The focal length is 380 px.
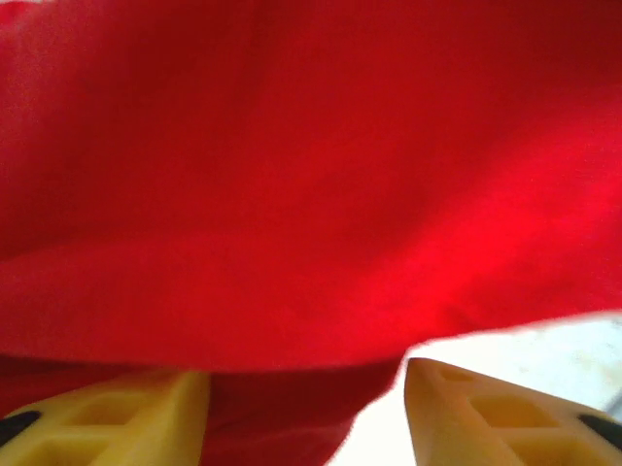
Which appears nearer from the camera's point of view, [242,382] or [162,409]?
[162,409]

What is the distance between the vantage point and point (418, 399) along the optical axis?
0.280ft

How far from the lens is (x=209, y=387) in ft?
0.308

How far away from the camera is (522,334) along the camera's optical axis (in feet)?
0.718

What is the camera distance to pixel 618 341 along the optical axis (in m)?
0.229

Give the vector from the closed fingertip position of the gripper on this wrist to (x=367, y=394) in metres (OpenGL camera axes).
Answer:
(0.015, -0.006, -0.003)

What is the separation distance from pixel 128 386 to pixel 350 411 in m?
0.053

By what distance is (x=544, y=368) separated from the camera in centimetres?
21.8

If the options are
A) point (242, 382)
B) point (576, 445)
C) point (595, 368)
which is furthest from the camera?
point (595, 368)

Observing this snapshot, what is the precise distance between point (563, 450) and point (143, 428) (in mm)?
67

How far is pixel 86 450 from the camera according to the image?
0.197ft

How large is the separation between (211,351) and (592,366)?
245 mm

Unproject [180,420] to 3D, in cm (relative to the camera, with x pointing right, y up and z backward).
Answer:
(-2.4, -3.6, -7.4)

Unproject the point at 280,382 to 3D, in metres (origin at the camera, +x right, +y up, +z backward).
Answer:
(-0.006, -0.038, -0.098)

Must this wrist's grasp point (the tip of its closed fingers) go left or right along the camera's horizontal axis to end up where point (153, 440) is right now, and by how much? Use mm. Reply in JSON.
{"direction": "left", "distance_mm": 26}

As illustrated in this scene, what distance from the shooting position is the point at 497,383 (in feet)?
0.247

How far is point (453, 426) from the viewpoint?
0.216 feet

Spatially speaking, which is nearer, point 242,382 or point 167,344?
point 167,344

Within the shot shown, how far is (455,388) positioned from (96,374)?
0.251 feet

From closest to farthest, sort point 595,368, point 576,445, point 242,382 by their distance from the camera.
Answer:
1. point 576,445
2. point 242,382
3. point 595,368

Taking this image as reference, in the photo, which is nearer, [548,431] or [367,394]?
[548,431]

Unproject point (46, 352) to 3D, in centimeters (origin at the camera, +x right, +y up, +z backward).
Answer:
(-5.0, -2.3, -7.3)

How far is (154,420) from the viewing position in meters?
0.064

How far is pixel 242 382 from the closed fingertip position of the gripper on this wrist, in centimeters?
1.7

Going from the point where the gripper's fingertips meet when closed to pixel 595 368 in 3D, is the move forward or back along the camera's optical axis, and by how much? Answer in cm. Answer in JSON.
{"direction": "forward", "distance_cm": 12.9}

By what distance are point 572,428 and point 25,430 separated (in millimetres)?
87

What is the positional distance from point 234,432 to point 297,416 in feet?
0.054
